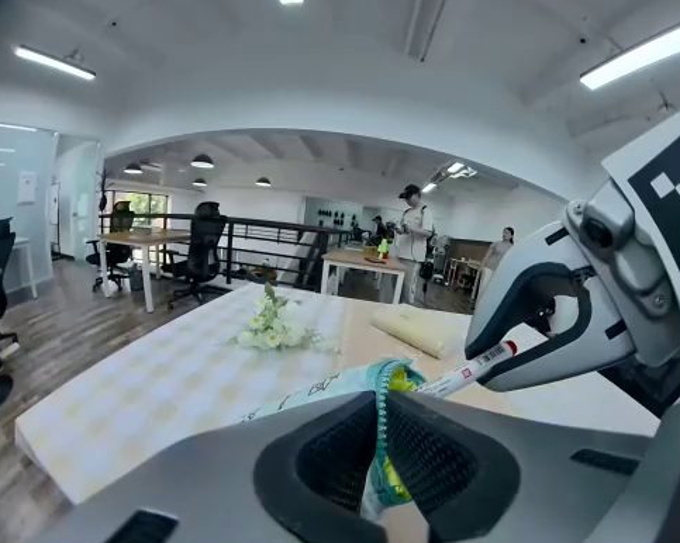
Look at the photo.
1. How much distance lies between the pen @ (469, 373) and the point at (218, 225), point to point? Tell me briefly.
It comes to 2.65 meters.
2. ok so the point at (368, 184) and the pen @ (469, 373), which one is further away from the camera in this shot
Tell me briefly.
The point at (368, 184), by depth.
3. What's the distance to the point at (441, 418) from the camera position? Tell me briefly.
It's 0.07 meters away.
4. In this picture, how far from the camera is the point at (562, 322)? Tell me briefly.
Close to 2.20 meters.
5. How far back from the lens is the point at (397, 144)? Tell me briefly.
Its depth is about 2.59 meters.
